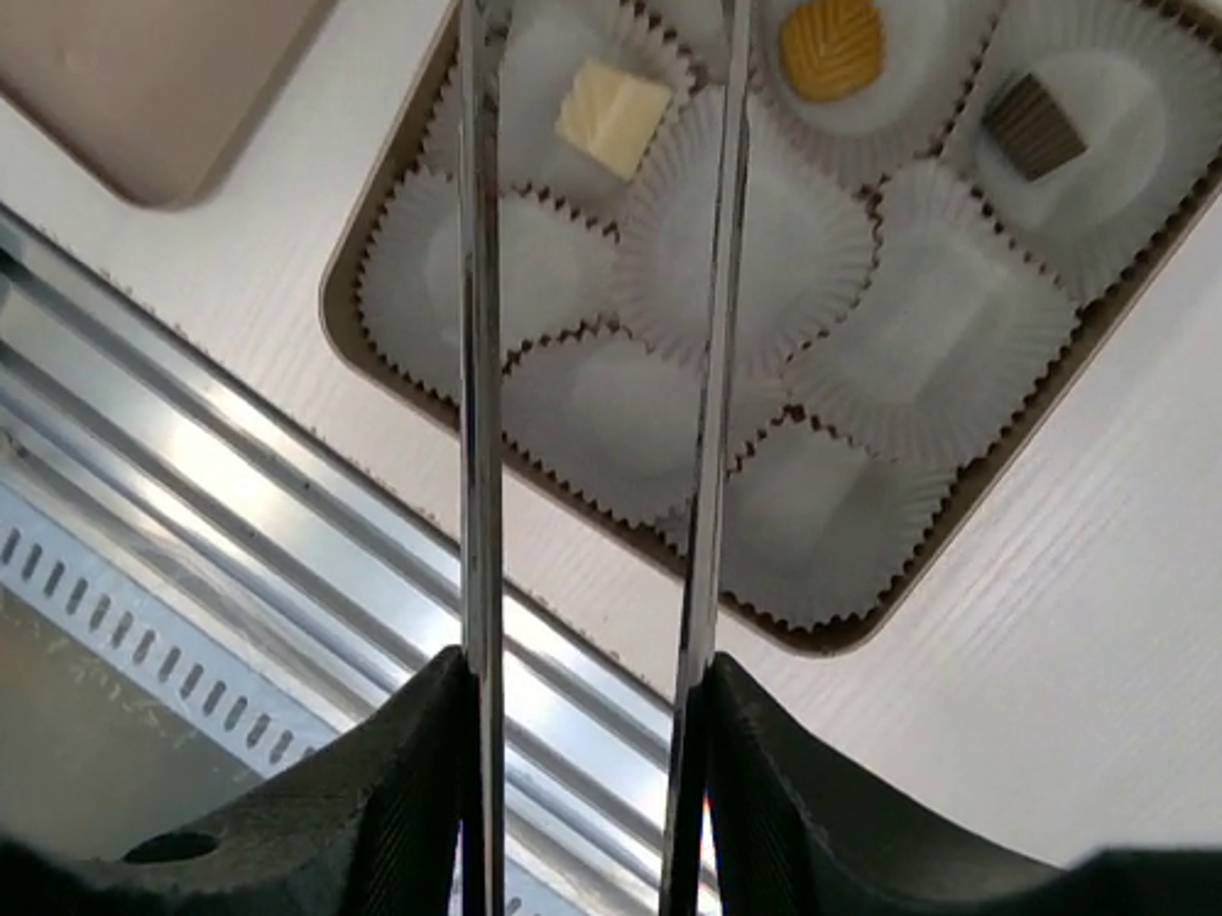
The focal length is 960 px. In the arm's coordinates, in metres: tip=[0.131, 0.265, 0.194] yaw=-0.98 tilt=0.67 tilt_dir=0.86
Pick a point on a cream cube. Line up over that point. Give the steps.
Cream cube: pixel (606, 111)
Where the gripper would land: (693, 504)
Offset right in the picture ≈ -0.027 m
Offset up in the picture ≈ 0.110 m
Picture right, in the arm's axes = (cos(yaw), sin(yaw)) = (cos(-0.98), sin(-0.98)) = (0.557, -0.830)
Picture up, in the arm's axes = (-sin(yaw), cos(yaw)) = (0.830, 0.557)
Move = offset right × picture right + offset up × picture up = -0.027 × (0.557, -0.830) + 0.110 × (0.830, 0.557) = (0.076, 0.084) m
Target = tip + move = (0.131, 0.265) + (0.076, 0.084) = (0.207, 0.349) m
Distance to move = √(0.076² + 0.084²) = 0.113 m
Already lined up (within 0.02 m)? 0.113 ≥ 0.02, so no
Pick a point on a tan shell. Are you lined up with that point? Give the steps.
Tan shell: pixel (828, 42)
Where the gripper would land: (693, 504)
Offset right in the picture ≈ 0.033 m
Offset up in the picture ≈ 0.127 m
Picture right, in the arm's axes = (cos(yaw), sin(yaw)) = (cos(-0.98), sin(-0.98)) = (0.557, -0.830)
Picture up, in the arm's axes = (-sin(yaw), cos(yaw)) = (0.830, 0.557)
Move = offset right × picture right + offset up × picture up = 0.033 × (0.557, -0.830) + 0.127 × (0.830, 0.557) = (0.124, 0.043) m
Target = tip + move = (0.131, 0.265) + (0.124, 0.043) = (0.255, 0.308) m
Distance to move = √(0.124² + 0.043²) = 0.131 m
Lined up (within 0.02 m)? 0.131 ≥ 0.02, so no
